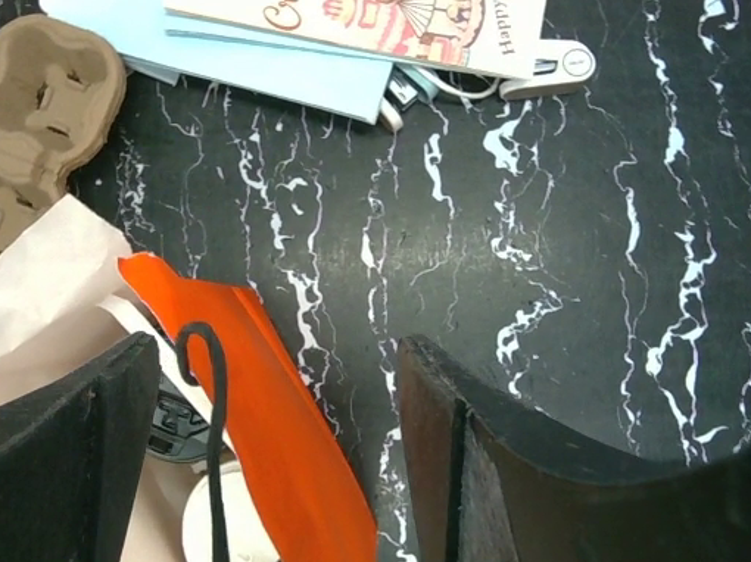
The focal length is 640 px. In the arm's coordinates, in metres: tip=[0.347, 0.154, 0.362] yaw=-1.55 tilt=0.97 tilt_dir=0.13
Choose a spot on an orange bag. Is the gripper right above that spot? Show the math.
Orange bag: pixel (311, 506)
Where the gripper would land: (359, 331)
Gap right in the image ≈ -0.012 m
Gap up in the image ≈ -0.079 m
Image right, in the arm's axes = (cos(yaw), sin(yaw)) = (cos(-1.55), sin(-1.55)) = (0.021, -1.000)
Image up, in the arm's axes = (-sin(yaw), cos(yaw)) = (1.000, 0.021)
Move = gap right · image right + gap up · image up = -0.012 · (0.021, -1.000) + (-0.079) · (1.000, 0.021) = (-0.079, 0.010) m
Target = tip + move = (0.347, 0.154) + (-0.079, 0.010) = (0.268, 0.164) m
Distance to move = √((-0.079)² + 0.010²) = 0.080 m
Lined up (within 0.02 m)? 0.080 ≥ 0.02, so no
